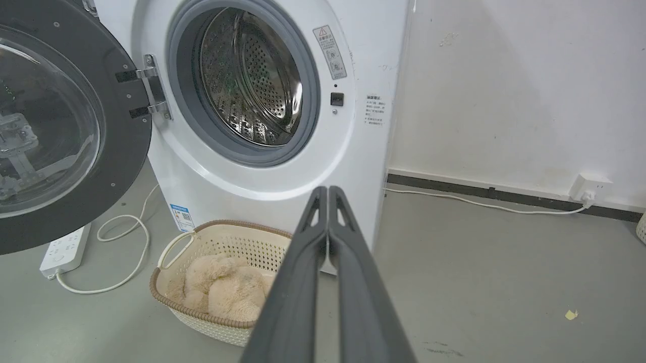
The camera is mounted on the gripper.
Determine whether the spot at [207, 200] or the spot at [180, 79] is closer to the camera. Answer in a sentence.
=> It looks like the spot at [180, 79] is nearer.
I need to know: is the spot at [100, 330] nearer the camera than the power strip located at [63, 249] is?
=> Yes
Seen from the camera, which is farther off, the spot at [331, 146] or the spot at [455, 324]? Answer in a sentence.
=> I think the spot at [455, 324].
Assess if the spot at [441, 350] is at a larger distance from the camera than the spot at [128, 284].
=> No
